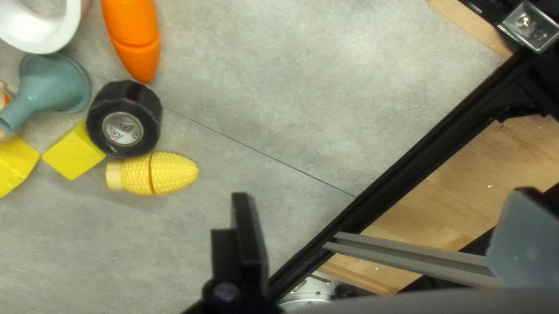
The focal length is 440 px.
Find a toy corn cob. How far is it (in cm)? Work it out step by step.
Location: (155, 174)
Edge pixels: (105, 173), (198, 173)
Size in the image = 198 - 105 = 93 px
Physical size ≈ 8.0 cm
Depth = focal length · physical size / size in the image = 440 · 8.0 / 93 = 37.8 cm
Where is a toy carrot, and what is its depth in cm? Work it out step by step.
Location: (131, 29)
Edge pixels: (109, 35), (158, 25)
Size in the image = √((158 - 109)² + (35 - 25)²) = 50 px
Physical size ≈ 3.4 cm
Depth = focal length · physical size / size in the image = 440 · 3.4 / 50 = 29.9 cm
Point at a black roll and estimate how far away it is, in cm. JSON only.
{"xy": [124, 120], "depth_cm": 33.2}
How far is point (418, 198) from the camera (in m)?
0.414
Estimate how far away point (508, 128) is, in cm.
36.0
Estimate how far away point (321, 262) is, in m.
0.466
